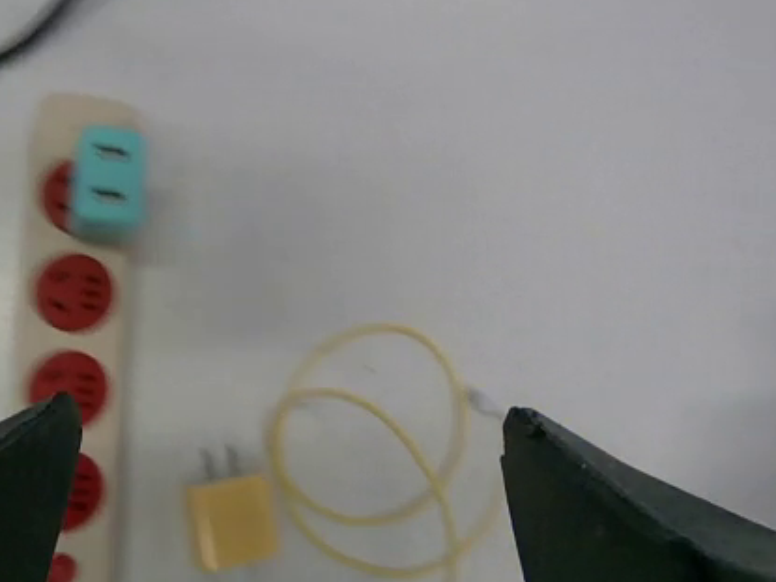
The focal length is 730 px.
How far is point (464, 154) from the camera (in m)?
0.45
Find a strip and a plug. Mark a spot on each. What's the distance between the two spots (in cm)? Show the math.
Strip: at (79, 347), depth ≈ 33.7 cm
Plug: at (113, 184), depth ≈ 31.6 cm
Gap in the image plane ≈ 7.4 cm
Depth gap = 33.7 − 31.6 = 2.1 cm
Distance = √(gap in the image plane² + depth gap²) = √(7.4² + 2.1²) = 7.7 cm
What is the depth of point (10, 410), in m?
0.35
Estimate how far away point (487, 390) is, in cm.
44.6
